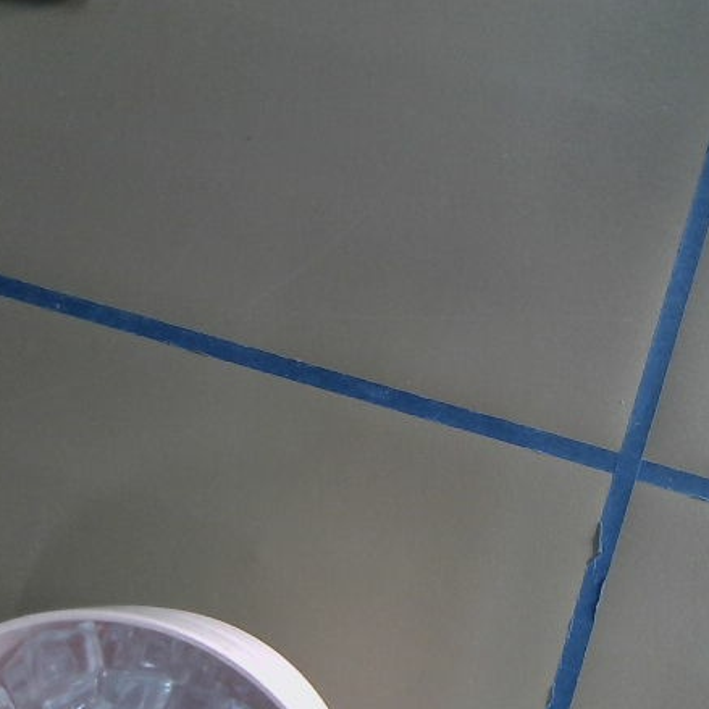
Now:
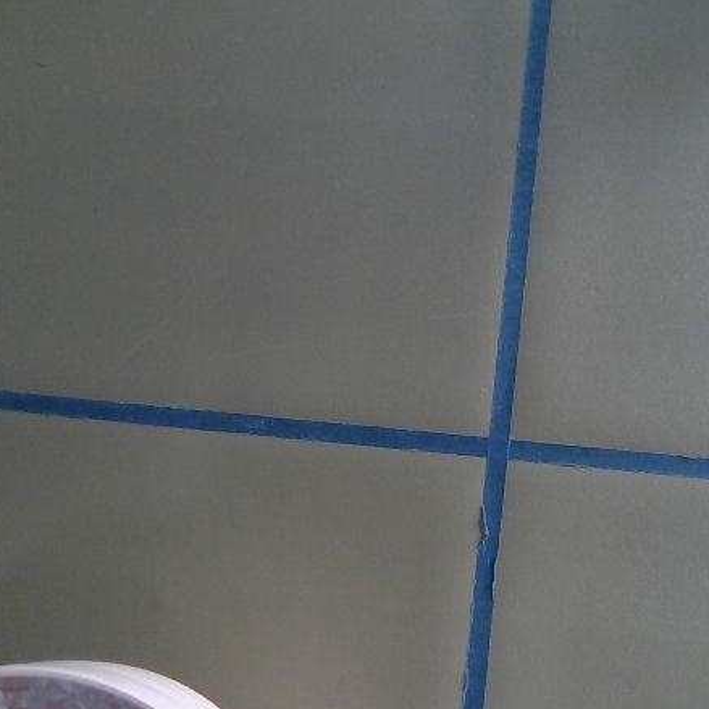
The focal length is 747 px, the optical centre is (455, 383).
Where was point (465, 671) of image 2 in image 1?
[552, 685]
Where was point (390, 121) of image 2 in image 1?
[574, 97]
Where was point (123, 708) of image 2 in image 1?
[216, 665]
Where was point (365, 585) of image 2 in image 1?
[464, 579]
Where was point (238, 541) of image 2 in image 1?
[341, 510]
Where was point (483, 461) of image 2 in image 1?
[609, 476]
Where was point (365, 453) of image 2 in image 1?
[487, 444]
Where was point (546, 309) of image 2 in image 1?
[706, 329]
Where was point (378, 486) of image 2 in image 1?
[495, 482]
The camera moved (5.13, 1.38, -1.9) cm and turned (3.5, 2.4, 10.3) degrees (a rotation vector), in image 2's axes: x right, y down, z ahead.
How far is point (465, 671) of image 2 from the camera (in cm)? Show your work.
Match in image 1: (552, 685)
Lens distortion: small
With the camera's turn undone = (552, 685) rotated by (-3.5, -2.4, -10.3) degrees = (580, 717)
Parallax in x = 580 − 465 = 115 px
Pixels from centre = 580 − 455 = 125 px
Depth = (focal length × move right − pixels from centre × move ahead) ÷ parallax = (747 × 5.13 − 125 × (-1.9)) ÷ 115 = (3832.11 − (-237.5)) ÷ 115 = 4069.61 ÷ 115 = 35.4 cm
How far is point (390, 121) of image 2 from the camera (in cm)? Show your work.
Match in image 1: (574, 97)
Lens distortion: small
With the camera's turn undone = (574, 97) rotated by (-3.5, -2.4, -10.3) degrees = (493, 136)
Parallax in x = 493 − 390 = 103 px
Pixels from centre = 493 − 455 = 38 px
Depth = (focal length × move right − pixels from centre × move ahead) ÷ parallax = (747 × 5.13 − 38 × (-1.9)) ÷ 103 = (3832.11 − (-72.2)) ÷ 103 = 3904.31 ÷ 103 = 37.9 cm
